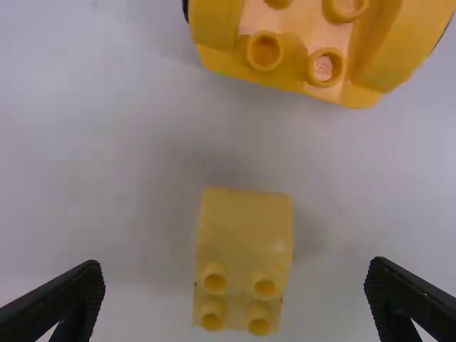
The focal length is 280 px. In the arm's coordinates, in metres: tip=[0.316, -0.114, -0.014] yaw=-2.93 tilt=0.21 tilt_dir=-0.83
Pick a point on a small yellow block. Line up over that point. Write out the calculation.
Small yellow block: pixel (244, 257)
Spot straight below the gripper: (235, 274)
Gap right in the image: about 0.003 m
Gap up in the image: about 0.012 m
Image right, in the arm's axes = (cos(yaw), sin(yaw)) = (cos(-2.93), sin(-2.93)) = (-0.978, -0.210)
Image up, in the arm's axes = (-sin(yaw), cos(yaw)) = (0.210, -0.978)
Move = gap right * image right + gap up * image up = 0.003 * (-0.978, -0.210) + 0.012 * (0.210, -0.978) = (0.000, -0.012) m
Target = tip + move = (0.316, -0.114) + (0.000, -0.012) = (0.316, -0.126) m
Length of the move = sqrt(0.000^2 + (-0.012)^2) = 0.012 m
Lined up before the move (within 0.02 m)? 0.012 < 0.02, so yes
